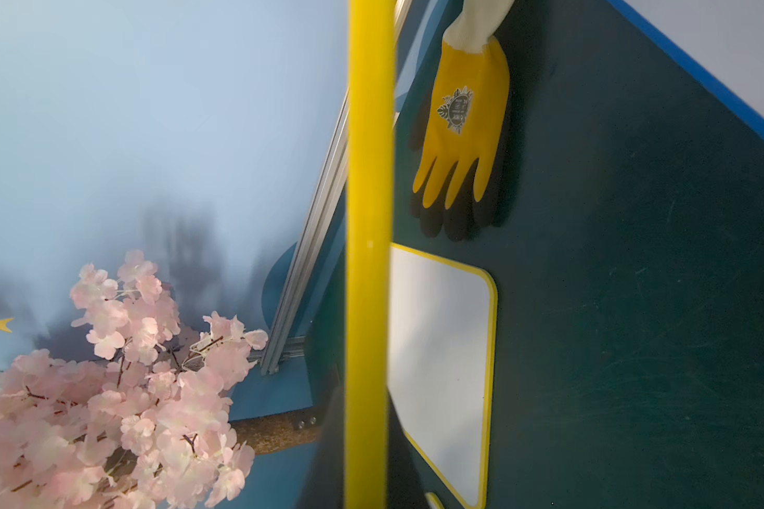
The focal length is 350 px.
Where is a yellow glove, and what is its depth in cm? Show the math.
Location: (460, 114)
Endpoints: (438, 72), (508, 87)
Size in pixels = sqrt((508 - 438)**2 + (87 - 72)**2) = 72 px
Real size ~ 6.9 cm
Distance = focal length * real size / size in pixels = 350 * 6.9 / 72 = 33.5 cm
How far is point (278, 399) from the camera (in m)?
0.783
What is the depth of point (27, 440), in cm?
43.5
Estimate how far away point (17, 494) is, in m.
0.392
